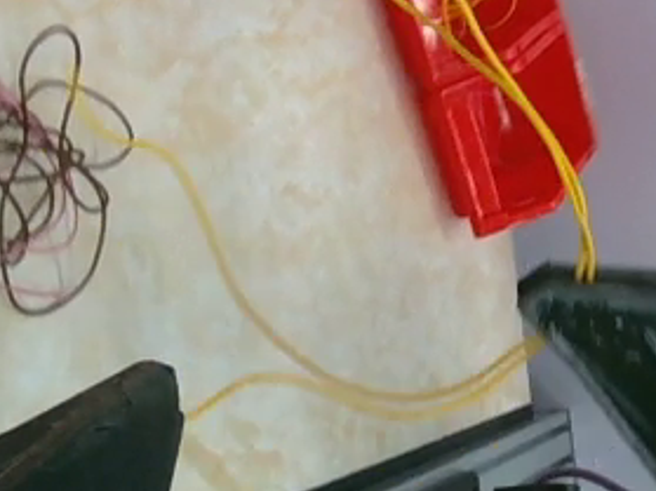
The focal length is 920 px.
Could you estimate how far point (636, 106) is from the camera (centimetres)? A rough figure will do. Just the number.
81
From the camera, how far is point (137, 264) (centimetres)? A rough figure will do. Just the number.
45
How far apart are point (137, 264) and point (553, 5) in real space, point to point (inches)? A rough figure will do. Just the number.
18
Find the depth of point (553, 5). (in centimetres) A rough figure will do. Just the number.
76
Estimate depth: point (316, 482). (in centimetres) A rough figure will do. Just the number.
54
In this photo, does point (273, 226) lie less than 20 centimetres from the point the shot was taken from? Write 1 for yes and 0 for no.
0
